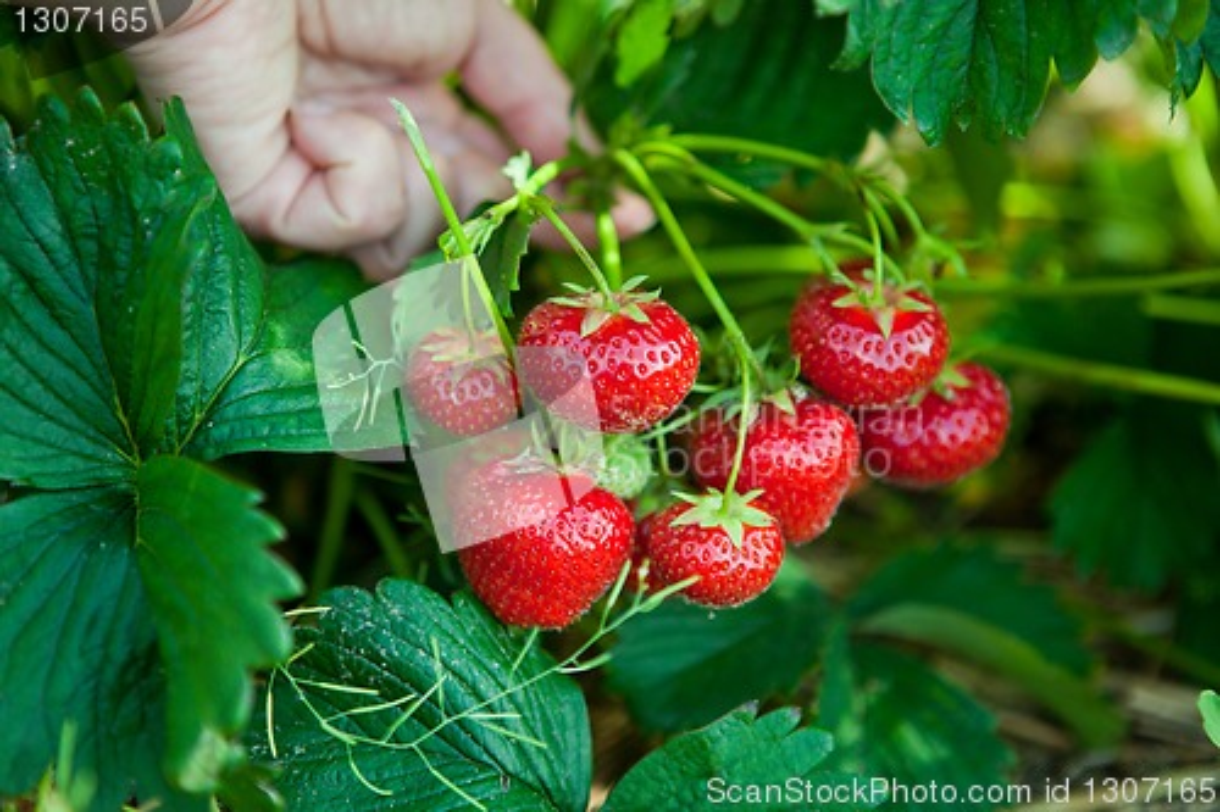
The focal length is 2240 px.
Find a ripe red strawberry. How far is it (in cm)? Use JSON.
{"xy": [608, 359], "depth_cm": 39.1}
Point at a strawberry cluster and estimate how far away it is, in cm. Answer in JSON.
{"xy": [730, 442], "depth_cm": 41.6}
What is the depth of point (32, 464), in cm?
39.1
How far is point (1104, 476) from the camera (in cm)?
59.0
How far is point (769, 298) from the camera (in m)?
0.58
